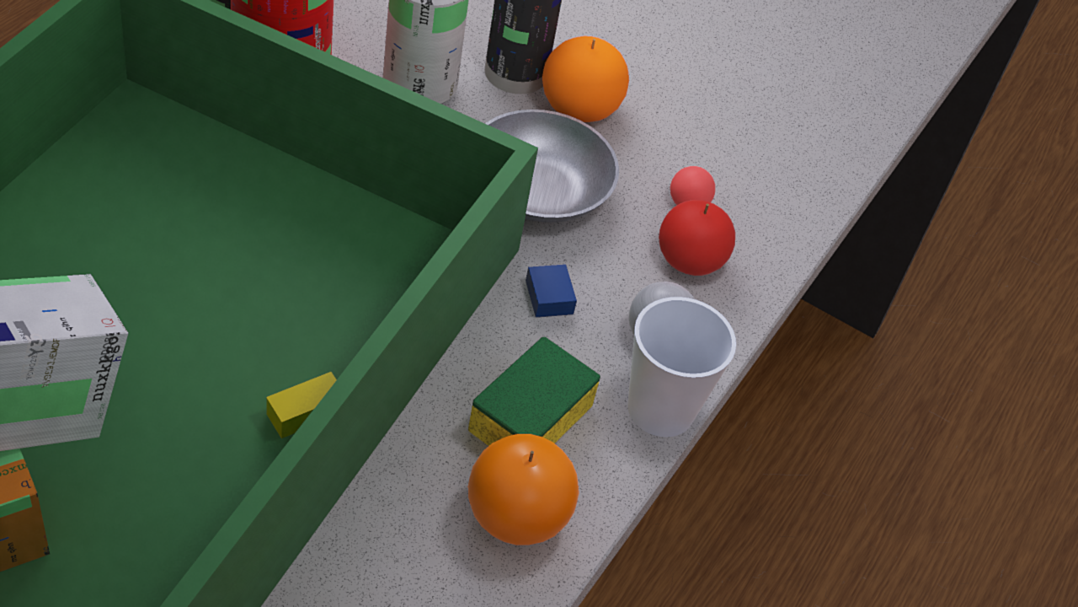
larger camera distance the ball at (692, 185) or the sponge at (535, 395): the ball
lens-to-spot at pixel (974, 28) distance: 155 cm
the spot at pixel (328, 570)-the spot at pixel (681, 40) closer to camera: the spot at pixel (328, 570)
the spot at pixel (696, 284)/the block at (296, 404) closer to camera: the block at (296, 404)
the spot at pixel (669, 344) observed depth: 116 cm
